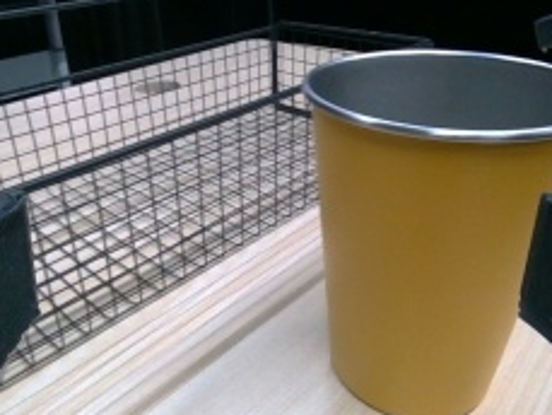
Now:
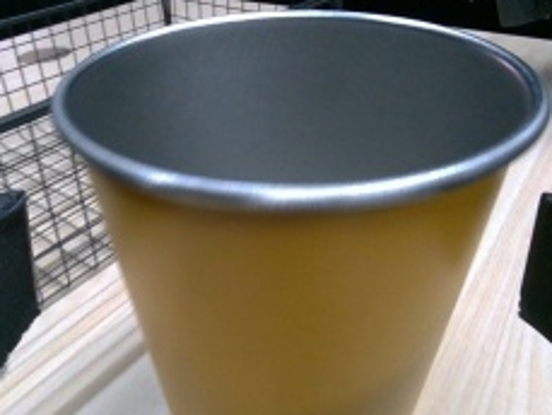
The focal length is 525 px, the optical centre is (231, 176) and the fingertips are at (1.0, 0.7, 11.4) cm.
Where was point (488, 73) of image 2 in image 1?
out of view
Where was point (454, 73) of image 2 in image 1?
[547, 93]
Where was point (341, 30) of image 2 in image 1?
[463, 65]
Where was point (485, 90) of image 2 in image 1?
out of view
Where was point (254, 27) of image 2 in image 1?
[398, 62]
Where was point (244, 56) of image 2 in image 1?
[387, 84]
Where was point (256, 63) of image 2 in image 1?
[395, 90]
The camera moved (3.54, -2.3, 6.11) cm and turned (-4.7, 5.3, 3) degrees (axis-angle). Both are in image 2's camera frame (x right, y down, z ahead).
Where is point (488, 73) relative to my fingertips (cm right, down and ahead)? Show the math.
Match in image 1: out of view, so can't triangulate
Depth ≈ 9.9 cm
Right of the camera = (x - centre x) · depth / focal length = (488 - 231) · 9.9 / 525 = 4.8 cm
Down from the camera = (y - centre y) · depth / focal length = (73 - 176) · 9.9 / 525 = -1.9 cm
From the fingertips = (right, down, depth) - fingertips = (4.8, -1.9, 9.9) - (1.0, 0.7, 11.4) = (3.8, -2.6, -1.5) cm
Between the fingers? no
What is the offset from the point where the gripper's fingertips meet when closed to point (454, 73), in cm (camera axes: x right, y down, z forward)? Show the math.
Match in image 1: (547, 93)
Lens distortion: small
With the camera's turn undone = (547, 93) rotated by (4.7, -5.3, -3) degrees = (483, 39)
Parallax in y = 39 - 73 = -34 px
Pixels from centre = 39 - 176 = -137 px
Depth = (focal length · move down - pixels from centre · move ahead) / parallax = (525 · (-2.3) - (-137) · 6.11) / (-34) = (-1207.5 - (-837.07)) / (-34) = -370.43 / (-34) = 10.9 cm
Right of the camera = (x - centre x) · depth / focal length = (454 - 231) · 10.9 / 525 = 4.6 cm
Down from the camera = (y - centre y) · depth / focal length = (73 - 176) · 10.9 / 525 = -2.1 cm
From the fingertips = (right, down, depth) - fingertips = (4.6, -2.1, 10.9) - (1.0, 0.7, 11.4) = (3.6, -2.8, -0.5) cm
Between the fingers? no
